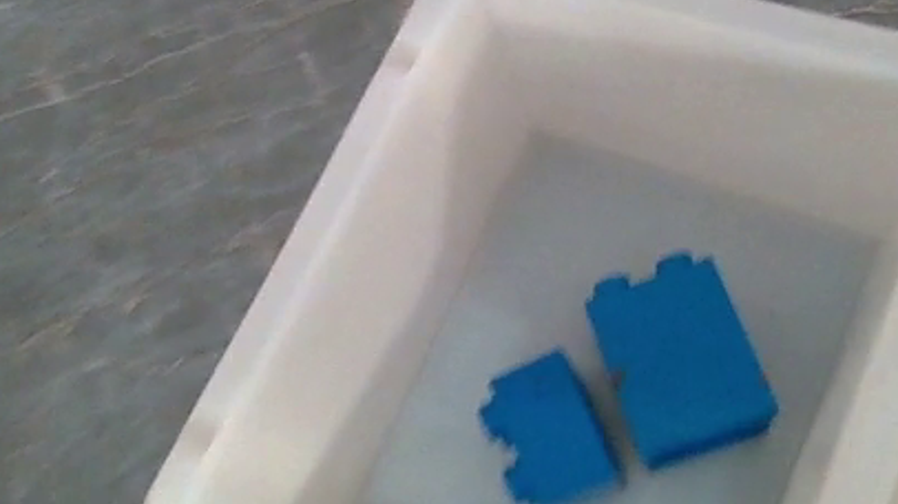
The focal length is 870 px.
How far away from the viewer does the small blue plastic brick at (693, 390) sit? Round it. Use a full sentence. The z-distance from the camera to the small blue plastic brick at (693, 390) is 0.19 metres.
Does the small blue plastic brick at (693, 390) measure less than 0.02 metres from side to side? No.
